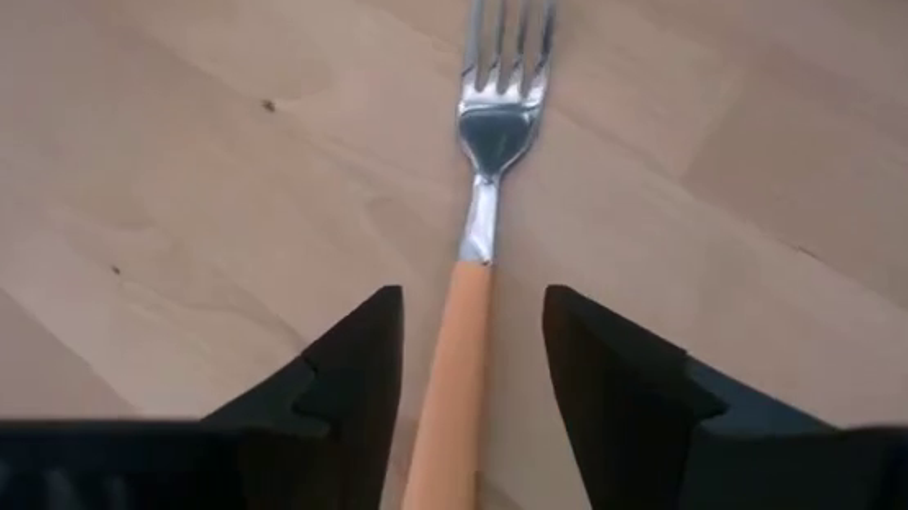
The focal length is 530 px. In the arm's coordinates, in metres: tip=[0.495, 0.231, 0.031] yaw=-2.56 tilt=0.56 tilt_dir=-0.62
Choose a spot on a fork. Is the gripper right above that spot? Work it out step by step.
Fork: at (473, 216)
Spot straight below the gripper: (498, 305)
Offset right in the picture ≈ -0.007 m
Offset up in the picture ≈ 0.025 m
Picture right, in the arm's axes = (cos(yaw), sin(yaw)) = (cos(-2.56), sin(-2.56)) = (-0.836, -0.549)
Picture up, in the arm's axes = (-sin(yaw), cos(yaw)) = (0.549, -0.836)
Move = offset right · picture right + offset up · picture up = -0.007 · (-0.836, -0.549) + 0.025 · (0.549, -0.836) = (0.020, -0.017) m
New position = tip + move = (0.495, 0.231) + (0.020, -0.017) = (0.515, 0.214) m
Distance to move = √(0.020² + (-0.017)²) = 0.026 m
Lined up (within 0.02 m)? 0.026 ≥ 0.02, so no
